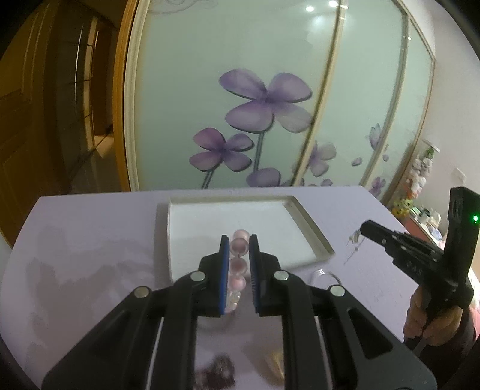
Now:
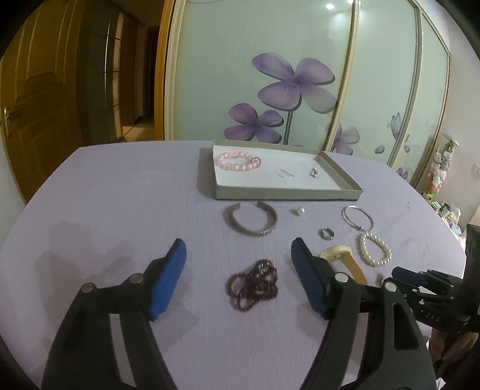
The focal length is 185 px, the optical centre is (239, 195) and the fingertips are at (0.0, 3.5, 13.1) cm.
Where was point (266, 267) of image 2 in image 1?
[224, 366]
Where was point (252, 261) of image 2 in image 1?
[211, 355]
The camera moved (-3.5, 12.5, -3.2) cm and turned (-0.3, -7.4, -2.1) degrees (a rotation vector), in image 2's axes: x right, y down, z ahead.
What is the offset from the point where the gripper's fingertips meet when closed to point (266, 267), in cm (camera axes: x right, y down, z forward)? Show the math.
In image 1: (224, 366)
Lens distortion: too large to triangulate
Estimated depth ~ 19.2 cm
Right of the camera ~ 2.9 cm
Down from the camera ~ 7.9 cm
Offset = (right, down, depth) - fingertips = (2.9, 7.9, 19.2) - (0.0, 3.5, 13.1) = (2.9, 4.4, 6.1) cm
Would the fingertips close on that exact spot? no
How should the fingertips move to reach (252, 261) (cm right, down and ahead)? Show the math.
In image 1: (211, 355)
Lens distortion: too large to triangulate
Estimated depth ~ 20.1 cm
Right of the camera ~ 1.5 cm
Down from the camera ~ 7.4 cm
Offset = (right, down, depth) - fingertips = (1.5, 7.4, 20.1) - (0.0, 3.5, 13.1) = (1.5, 3.9, 7.0) cm
Would the fingertips close on that exact spot? no
